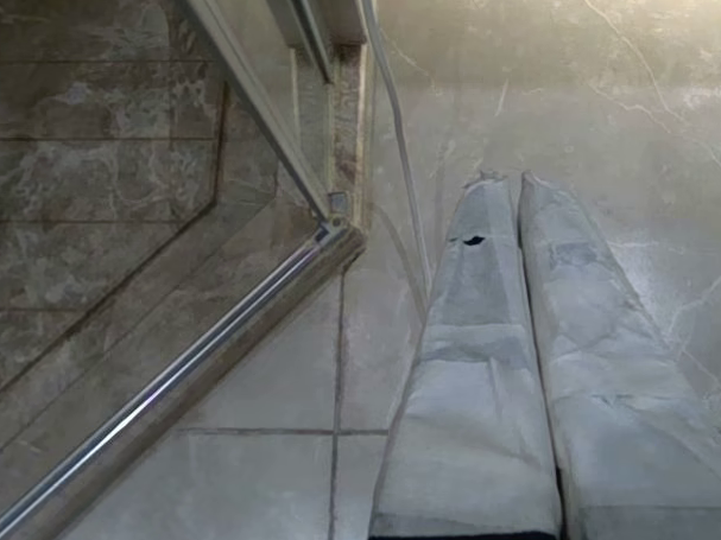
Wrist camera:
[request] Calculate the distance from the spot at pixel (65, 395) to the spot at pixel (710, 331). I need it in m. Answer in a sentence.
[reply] In the real scene, the spot at pixel (65, 395) and the spot at pixel (710, 331) are separated by 0.521 m, point to point.
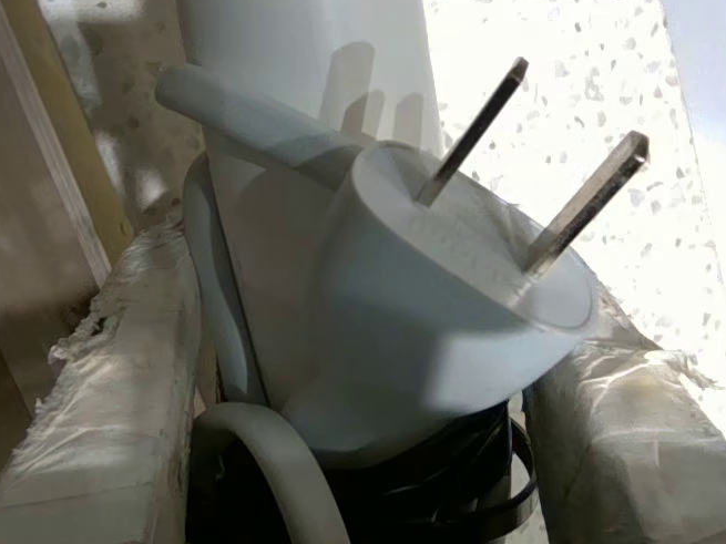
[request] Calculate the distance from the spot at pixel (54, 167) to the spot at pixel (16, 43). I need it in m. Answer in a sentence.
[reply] In the real scene, the spot at pixel (54, 167) and the spot at pixel (16, 43) are separated by 0.098 m, point to point.
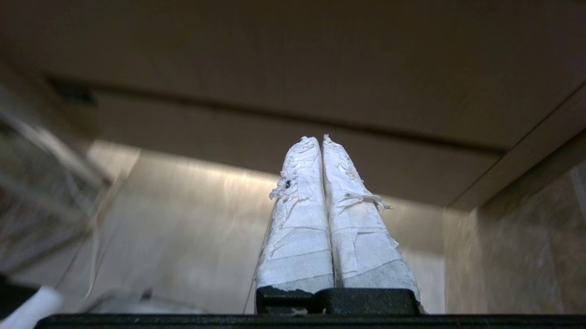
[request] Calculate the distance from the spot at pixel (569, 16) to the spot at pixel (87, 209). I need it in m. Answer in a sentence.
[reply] In the real scene, the spot at pixel (569, 16) and the spot at pixel (87, 209) are separated by 1.191 m, point to point.
